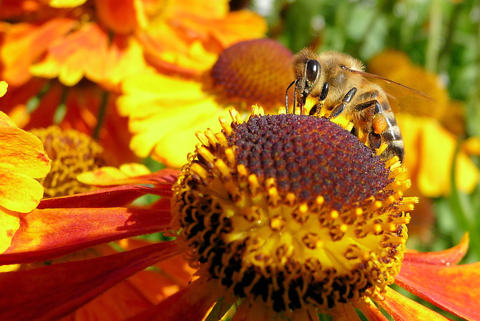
(1) For my lab report, what is the width of the flower disk florets at column 292, row 213?
Solution: 0.018m
(2) What's the physical length of the honey bee at column 352, row 97?
Solution: 0.014m
(3) Range to the flower disk florets at column 292, row 213?
Solution: 0.064m
(4) dist the honey bee at column 352, row 97 to the flower disk florets at column 292, row 213?
Solution: 0.021m
